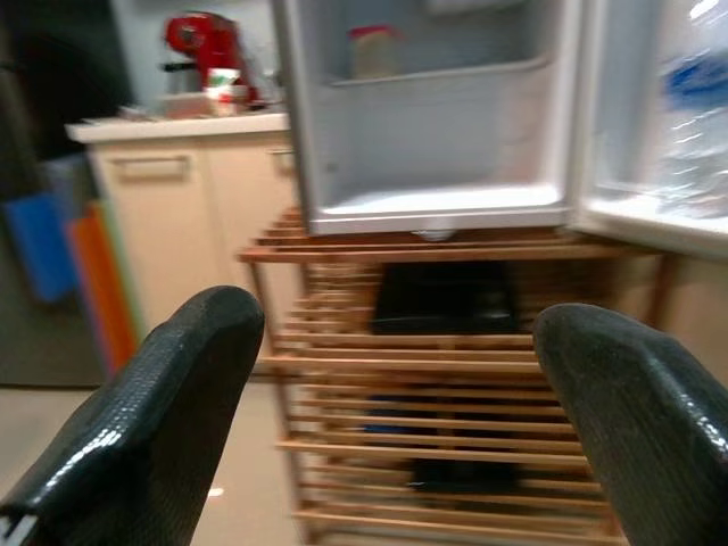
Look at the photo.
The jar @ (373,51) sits 0.689m from the camera.
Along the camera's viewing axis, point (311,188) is 0.674m out.
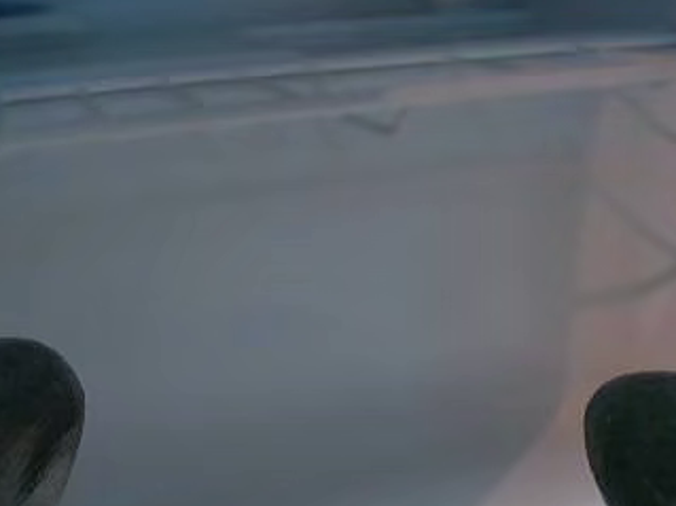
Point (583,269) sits 0.400m from the camera.
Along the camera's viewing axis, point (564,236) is 0.392m out.
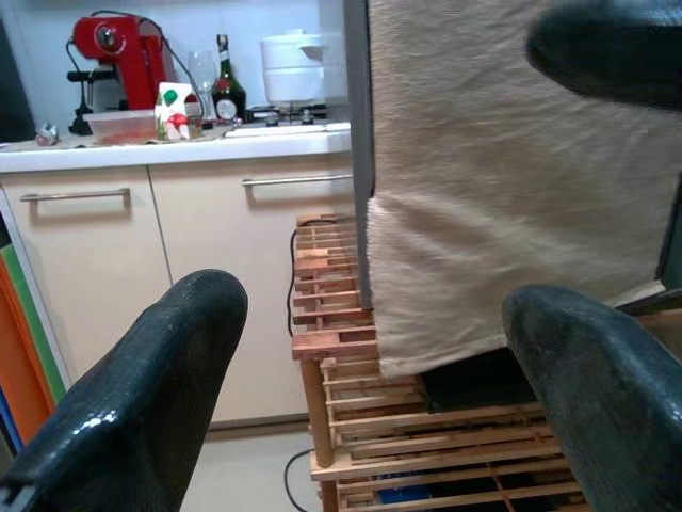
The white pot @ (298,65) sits 1.050m from the camera.
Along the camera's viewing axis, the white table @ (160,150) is 0.836m out.
